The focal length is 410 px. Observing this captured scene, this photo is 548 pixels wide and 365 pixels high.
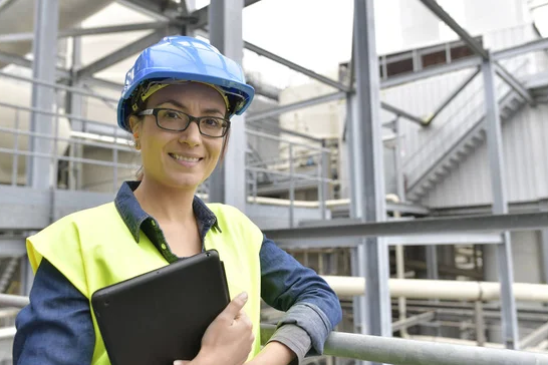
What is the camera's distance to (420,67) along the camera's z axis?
1174cm

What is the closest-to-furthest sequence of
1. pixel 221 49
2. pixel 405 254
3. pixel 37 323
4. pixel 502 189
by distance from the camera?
pixel 37 323
pixel 221 49
pixel 502 189
pixel 405 254

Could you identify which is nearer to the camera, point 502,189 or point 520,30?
point 502,189

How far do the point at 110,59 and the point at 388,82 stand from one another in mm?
4197

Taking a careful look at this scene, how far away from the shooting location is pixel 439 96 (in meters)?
11.0

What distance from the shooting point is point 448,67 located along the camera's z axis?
5828 mm

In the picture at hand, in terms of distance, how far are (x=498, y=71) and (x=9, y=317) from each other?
925cm

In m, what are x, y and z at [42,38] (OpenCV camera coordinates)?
(-2.60, -1.62, 4.67)

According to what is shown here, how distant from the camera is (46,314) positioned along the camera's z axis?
2.10 feet

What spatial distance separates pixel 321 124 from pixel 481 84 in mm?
4661

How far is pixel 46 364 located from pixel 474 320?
9.41 meters

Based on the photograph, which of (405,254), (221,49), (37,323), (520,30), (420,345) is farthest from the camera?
(405,254)

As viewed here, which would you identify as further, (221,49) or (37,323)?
(221,49)

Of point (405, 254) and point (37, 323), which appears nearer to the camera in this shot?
point (37, 323)

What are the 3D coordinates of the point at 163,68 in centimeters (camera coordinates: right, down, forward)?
(-21, -22, 80)

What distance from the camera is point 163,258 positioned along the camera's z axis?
816 millimetres

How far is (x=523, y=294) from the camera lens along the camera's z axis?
5282 millimetres

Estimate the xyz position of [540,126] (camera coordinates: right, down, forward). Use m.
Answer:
(6.02, -1.26, 9.28)

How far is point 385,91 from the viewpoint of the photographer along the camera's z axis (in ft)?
39.8

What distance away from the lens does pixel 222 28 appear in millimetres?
2210

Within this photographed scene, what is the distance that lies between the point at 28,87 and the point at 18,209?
307cm

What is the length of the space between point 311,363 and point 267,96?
7.77 metres

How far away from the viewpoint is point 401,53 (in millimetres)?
11959
